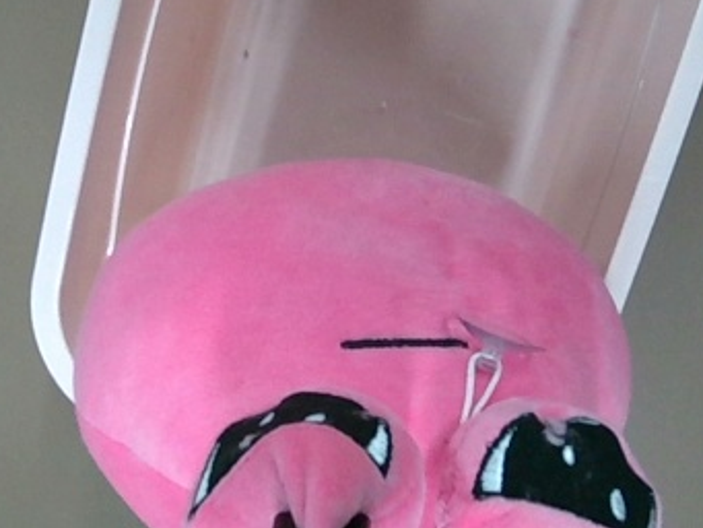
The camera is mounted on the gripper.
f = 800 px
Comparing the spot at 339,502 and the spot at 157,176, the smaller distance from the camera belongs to the spot at 339,502.
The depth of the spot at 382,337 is 20.4 centimetres.
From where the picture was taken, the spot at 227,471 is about 16.3 centimetres away.
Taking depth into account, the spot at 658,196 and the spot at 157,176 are 25.3 centimetres apart.
